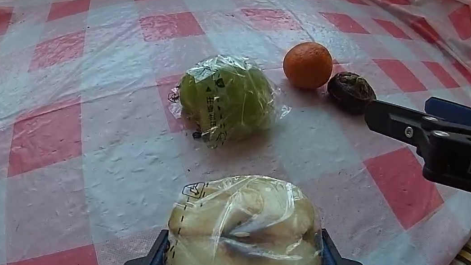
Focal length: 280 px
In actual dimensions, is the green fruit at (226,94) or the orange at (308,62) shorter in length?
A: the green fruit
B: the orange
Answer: B
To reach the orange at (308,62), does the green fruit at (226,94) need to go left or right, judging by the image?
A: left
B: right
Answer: B
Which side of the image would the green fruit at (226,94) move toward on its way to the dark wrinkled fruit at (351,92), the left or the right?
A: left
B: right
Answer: B
